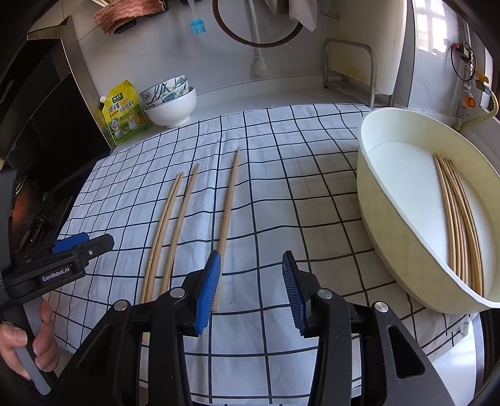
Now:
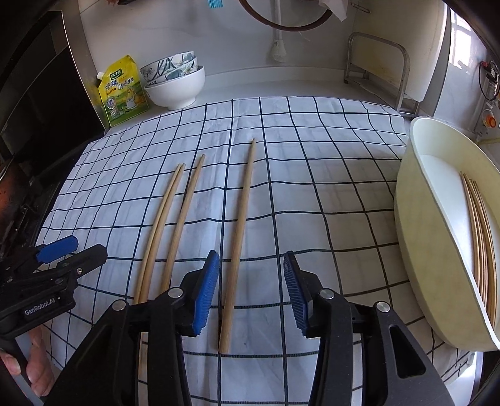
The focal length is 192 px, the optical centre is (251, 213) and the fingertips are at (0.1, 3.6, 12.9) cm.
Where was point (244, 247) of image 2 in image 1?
[230, 229]
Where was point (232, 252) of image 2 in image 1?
[220, 234]
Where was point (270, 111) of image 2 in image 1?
[253, 122]
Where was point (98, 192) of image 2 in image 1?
[111, 201]
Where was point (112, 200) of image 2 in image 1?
[124, 206]
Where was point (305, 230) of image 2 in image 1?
[277, 213]
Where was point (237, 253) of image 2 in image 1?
[224, 234]
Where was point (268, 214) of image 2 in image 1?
[248, 203]
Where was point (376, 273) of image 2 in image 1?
[342, 243]
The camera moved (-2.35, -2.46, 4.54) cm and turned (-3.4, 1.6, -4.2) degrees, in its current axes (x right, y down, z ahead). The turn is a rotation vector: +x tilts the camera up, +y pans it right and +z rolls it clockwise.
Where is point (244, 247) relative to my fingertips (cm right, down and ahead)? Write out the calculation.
Same point in image 1: (230, 229)
Lens distortion: small
Without the rotation = (230, 229) rotated by (3.4, -1.6, 4.2) degrees = (224, 216)
Shift in y = 216 - 247 = -31 px
Pixels from centre = 216 - 213 = 3 px
Depth = (focal length * move down - pixels from centre * move ahead) / shift = (192 * (-2.46) - 3 * 4.54) / (-31) = (-472.32 - 13.62) / (-31) = -485.94 / (-31) = 15.7 cm
Right of the camera = (x - centre x) * depth / focal length = (244 - 251) * 15.7 / 192 = -0.6 cm
Down from the camera = (y - centre y) * depth / focal length = (247 - 213) * 15.7 / 192 = 2.8 cm
Offset = (right, down, depth) - fingertips = (-0.6, 2.8, 15.7) - (0.1, 3.6, 12.9) = (-0.7, -0.8, 2.8) cm
Between the fingers? no
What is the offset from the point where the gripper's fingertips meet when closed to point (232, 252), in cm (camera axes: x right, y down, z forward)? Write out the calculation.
Same point in image 1: (220, 234)
Lens distortion: small
Without the rotation = (220, 234) rotated by (3.4, -1.6, 4.2) degrees = (214, 220)
Shift in y = 220 - 252 = -32 px
Pixels from centre = 220 - 213 = 7 px
Depth = (focal length * move down - pixels from centre * move ahead) / shift = (192 * (-2.46) - 7 * 4.54) / (-32) = (-472.32 - 31.78) / (-32) = -504.1 / (-32) = 15.8 cm
Right of the camera = (x - centre x) * depth / focal length = (232 - 251) * 15.8 / 192 = -1.6 cm
Down from the camera = (y - centre y) * depth / focal length = (252 - 213) * 15.8 / 192 = 3.2 cm
Offset = (right, down, depth) - fingertips = (-1.6, 3.2, 15.8) - (0.1, 3.6, 12.9) = (-1.7, -0.4, 2.9) cm
Between the fingers? no
